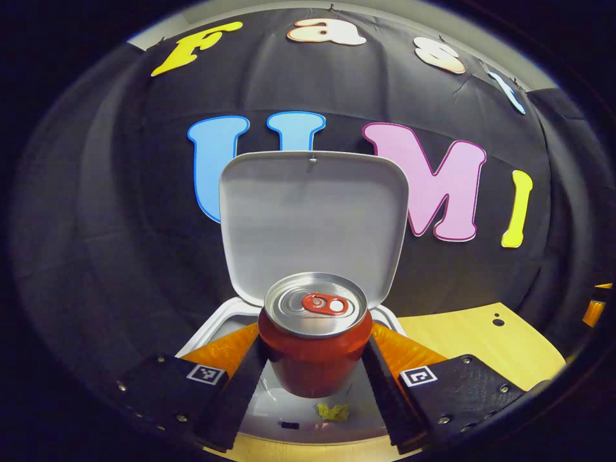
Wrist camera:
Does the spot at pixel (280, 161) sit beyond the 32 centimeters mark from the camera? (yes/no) No
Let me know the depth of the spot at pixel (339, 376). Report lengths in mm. 97 millimeters
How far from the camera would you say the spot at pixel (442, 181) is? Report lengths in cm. 41.1 centimeters
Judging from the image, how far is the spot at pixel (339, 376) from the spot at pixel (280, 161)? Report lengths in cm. 20.5 centimeters
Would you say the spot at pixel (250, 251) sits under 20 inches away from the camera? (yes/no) Yes
